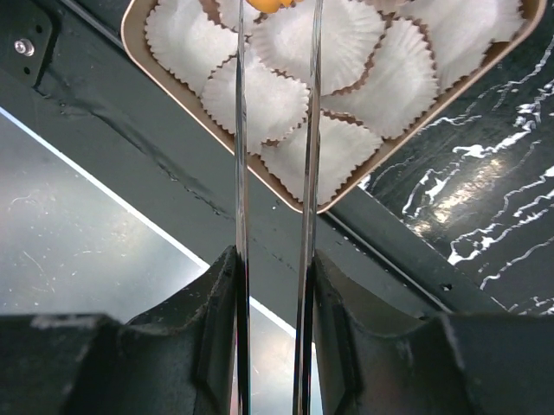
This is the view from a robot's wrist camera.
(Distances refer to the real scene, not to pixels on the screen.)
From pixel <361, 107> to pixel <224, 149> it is 5 inches.
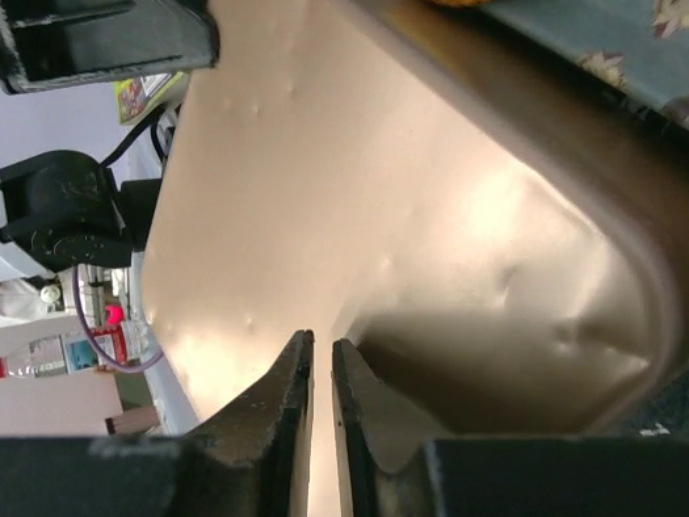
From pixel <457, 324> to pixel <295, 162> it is 3 inches.
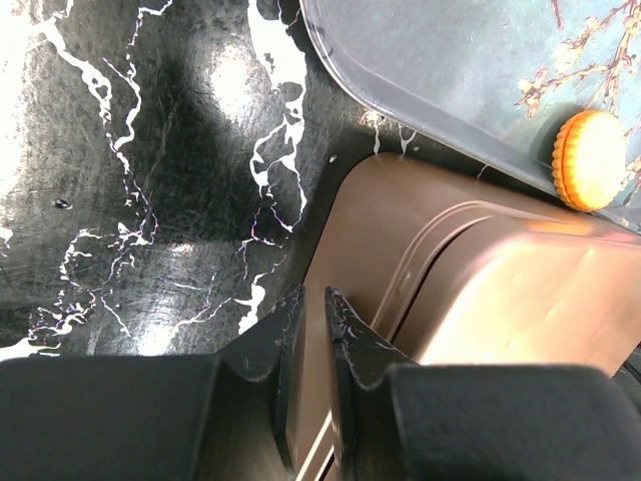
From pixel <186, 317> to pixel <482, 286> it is 5 inches.
